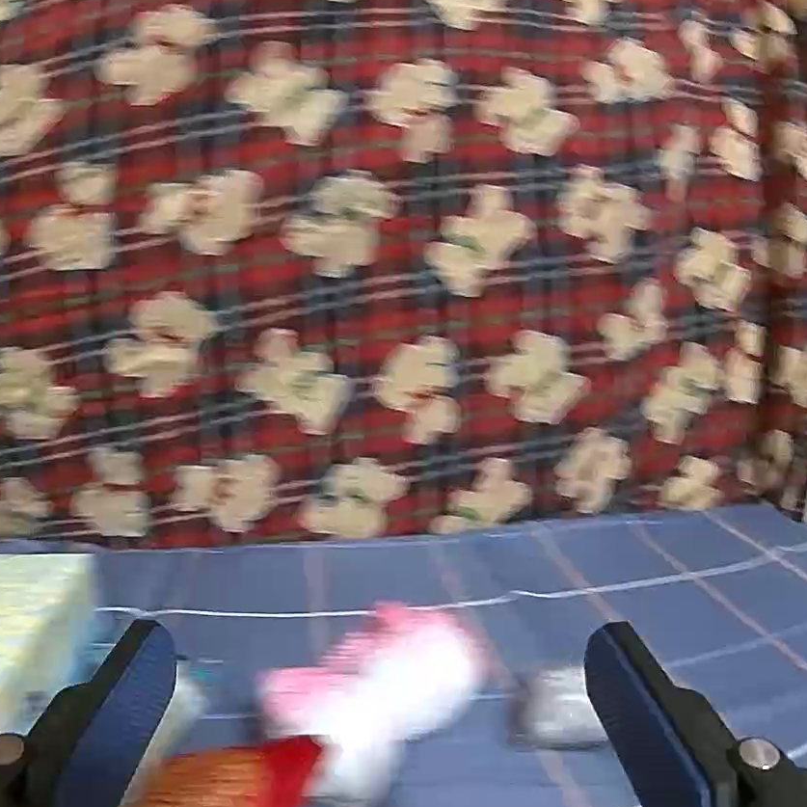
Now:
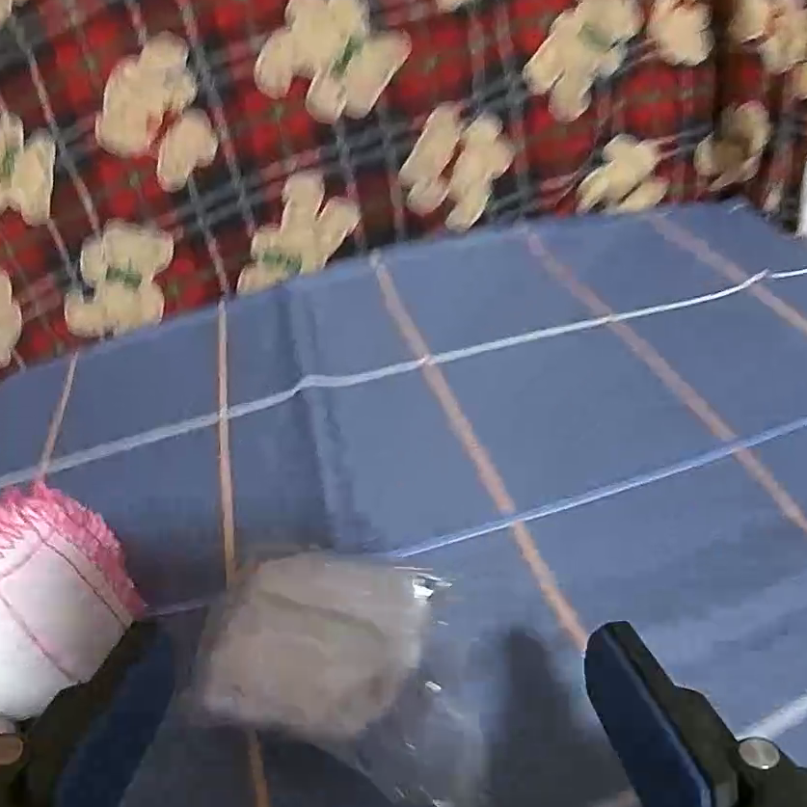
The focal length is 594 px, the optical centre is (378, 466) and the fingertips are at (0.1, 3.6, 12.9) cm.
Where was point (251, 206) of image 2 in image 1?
[463, 472]
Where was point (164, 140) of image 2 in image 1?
[420, 409]
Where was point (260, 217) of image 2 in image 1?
[467, 481]
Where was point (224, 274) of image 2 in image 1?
[430, 515]
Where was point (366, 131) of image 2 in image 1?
[545, 437]
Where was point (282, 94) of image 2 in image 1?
[502, 397]
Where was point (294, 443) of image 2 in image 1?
[522, 625]
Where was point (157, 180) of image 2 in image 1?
[407, 436]
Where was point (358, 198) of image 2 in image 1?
[532, 483]
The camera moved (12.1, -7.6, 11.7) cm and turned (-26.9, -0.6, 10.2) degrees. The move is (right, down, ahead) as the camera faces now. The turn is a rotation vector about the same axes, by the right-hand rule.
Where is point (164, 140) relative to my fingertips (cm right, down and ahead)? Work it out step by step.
In image 1: (420, 409)
Lens distortion: too large to triangulate
Depth: about 25.9 cm
Right of the camera: about -11.1 cm
Down from the camera: about -16.9 cm
From the fingertips = (right, down, depth) - fingertips = (-11.1, -16.9, 25.9) - (0.1, 3.6, 12.9) = (-11.2, -20.5, 13.0) cm
Between the fingers? no
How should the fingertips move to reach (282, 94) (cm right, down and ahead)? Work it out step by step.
In image 1: (502, 397)
Lens distortion: too large to triangulate
Depth: about 25.7 cm
Right of the camera: about -4.9 cm
Down from the camera: about -19.0 cm
From the fingertips = (right, down, depth) - fingertips = (-4.9, -19.0, 25.7) - (0.1, 3.6, 12.9) = (-5.0, -22.6, 12.8) cm
Between the fingers? no
